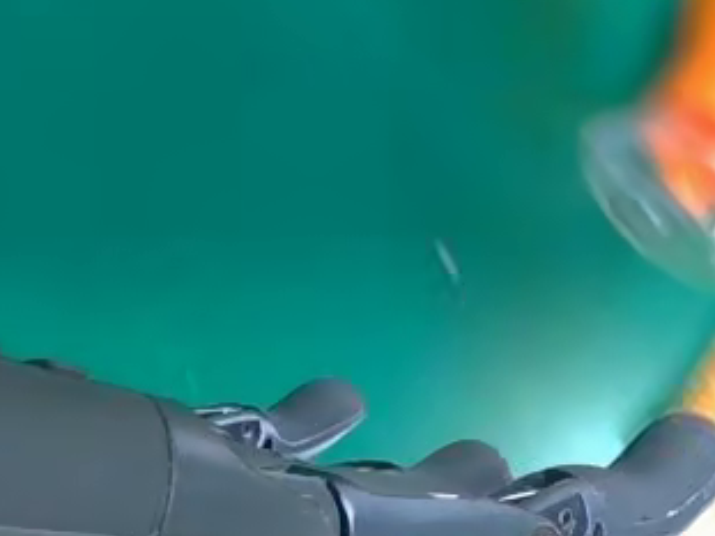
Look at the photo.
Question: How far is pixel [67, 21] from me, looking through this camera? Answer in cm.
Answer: 21.4 centimeters or so.

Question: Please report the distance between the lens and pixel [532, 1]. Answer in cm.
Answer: Pixel [532, 1] sits about 28.2 centimeters away.

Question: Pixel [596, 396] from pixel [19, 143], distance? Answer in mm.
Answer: 228 millimeters

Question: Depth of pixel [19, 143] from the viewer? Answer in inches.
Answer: About 8.5 inches from the camera.

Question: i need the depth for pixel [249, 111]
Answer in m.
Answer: Around 0.245 meters.

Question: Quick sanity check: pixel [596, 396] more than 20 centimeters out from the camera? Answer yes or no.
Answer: yes

